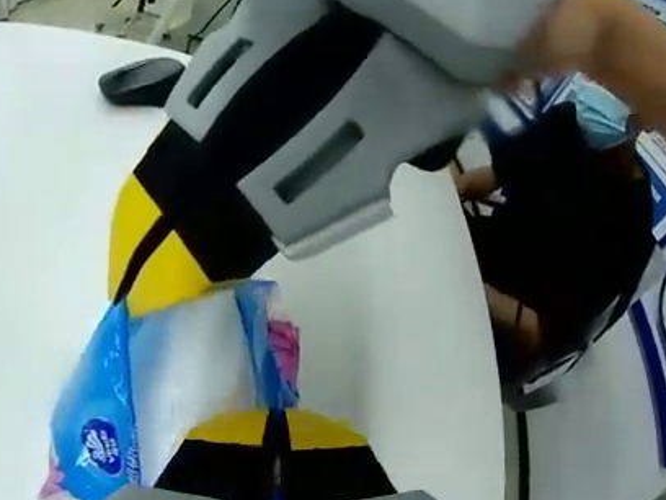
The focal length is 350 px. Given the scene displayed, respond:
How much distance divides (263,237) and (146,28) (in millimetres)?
2771

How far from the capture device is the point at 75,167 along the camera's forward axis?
0.646 feet

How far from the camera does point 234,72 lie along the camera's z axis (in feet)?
0.277

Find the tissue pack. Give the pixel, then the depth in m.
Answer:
[168, 376], 0.101 m

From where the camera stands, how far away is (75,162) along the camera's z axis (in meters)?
0.199

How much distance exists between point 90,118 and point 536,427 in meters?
1.866

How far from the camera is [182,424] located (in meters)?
0.097

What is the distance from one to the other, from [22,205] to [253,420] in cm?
21.1

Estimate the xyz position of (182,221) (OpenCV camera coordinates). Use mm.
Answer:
(-42, -8, 89)

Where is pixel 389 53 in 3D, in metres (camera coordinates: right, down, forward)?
(0.015, -0.046, 0.071)

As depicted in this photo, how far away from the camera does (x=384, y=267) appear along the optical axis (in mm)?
282

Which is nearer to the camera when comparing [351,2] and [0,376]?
[351,2]

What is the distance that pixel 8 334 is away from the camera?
4.59 inches

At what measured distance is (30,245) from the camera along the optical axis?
0.489 ft

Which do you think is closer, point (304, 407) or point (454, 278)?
point (304, 407)

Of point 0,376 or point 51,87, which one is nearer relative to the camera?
point 0,376

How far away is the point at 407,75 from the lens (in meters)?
0.072

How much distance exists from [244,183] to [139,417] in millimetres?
85
